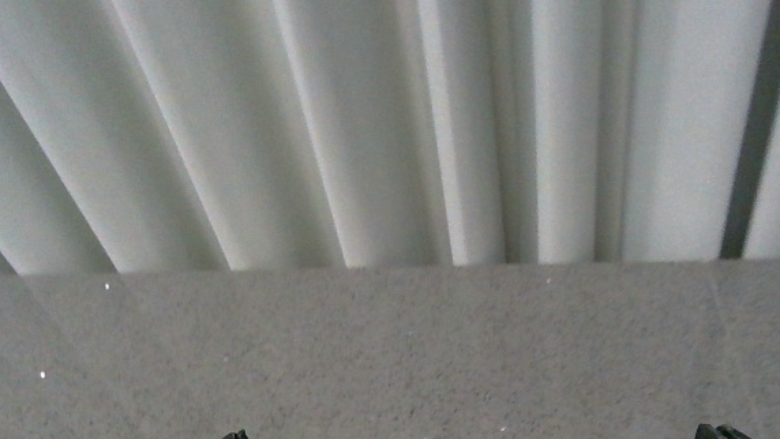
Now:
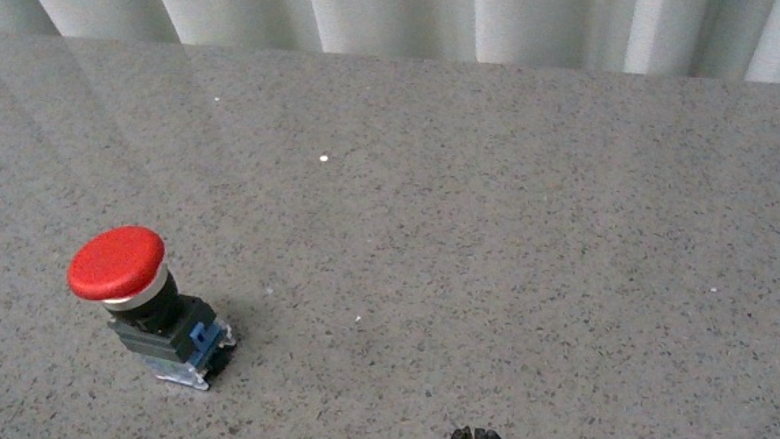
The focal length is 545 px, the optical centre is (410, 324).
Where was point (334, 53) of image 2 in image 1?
[239, 271]
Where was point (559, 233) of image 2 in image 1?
[396, 399]
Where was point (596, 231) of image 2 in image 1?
[422, 394]
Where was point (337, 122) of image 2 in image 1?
[237, 327]
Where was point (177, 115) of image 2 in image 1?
[111, 334]
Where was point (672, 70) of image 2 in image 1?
[488, 259]
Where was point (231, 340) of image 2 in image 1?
out of view
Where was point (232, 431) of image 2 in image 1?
out of view
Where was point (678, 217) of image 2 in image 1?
[480, 376]
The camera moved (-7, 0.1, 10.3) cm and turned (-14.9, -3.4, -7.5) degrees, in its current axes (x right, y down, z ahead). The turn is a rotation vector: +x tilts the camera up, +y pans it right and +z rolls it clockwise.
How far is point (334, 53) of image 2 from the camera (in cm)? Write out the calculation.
In image 1: (239, 271)
Lens distortion: small
Without the rotation = (239, 271) rotated by (14.9, 3.4, 7.5) degrees = (282, 102)
Parallax in x = 282 − 334 = -52 px
Pixels from centre = 282 − 410 = -128 px
Depth = (focal length × move right − pixels from centre × move ahead) / parallax = (545 × (-7) − (-128) × 10.3) / (-52) = (-3815 − (-1318.4)) / (-52) = -2496.6 / (-52) = 48.0 cm
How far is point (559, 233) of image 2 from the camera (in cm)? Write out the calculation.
In image 1: (396, 399)
Lens distortion: small
Without the rotation = (396, 399) rotated by (14.9, 3.4, 7.5) degrees = (428, 256)
Parallax in x = 428 − 559 = -131 px
Pixels from centre = 428 − 410 = 18 px
Depth = (focal length × move right − pixels from centre × move ahead) / parallax = (545 × (-7) − 18 × 10.3) / (-131) = (-3815 − 185.4) / (-131) = -4000.4 / (-131) = 30.5 cm
